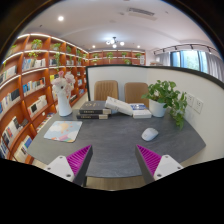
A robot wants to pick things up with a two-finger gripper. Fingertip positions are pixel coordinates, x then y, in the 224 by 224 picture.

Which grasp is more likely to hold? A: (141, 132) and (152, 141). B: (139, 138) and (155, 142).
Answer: A

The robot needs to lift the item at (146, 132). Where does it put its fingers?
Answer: [[141, 133], [156, 137]]

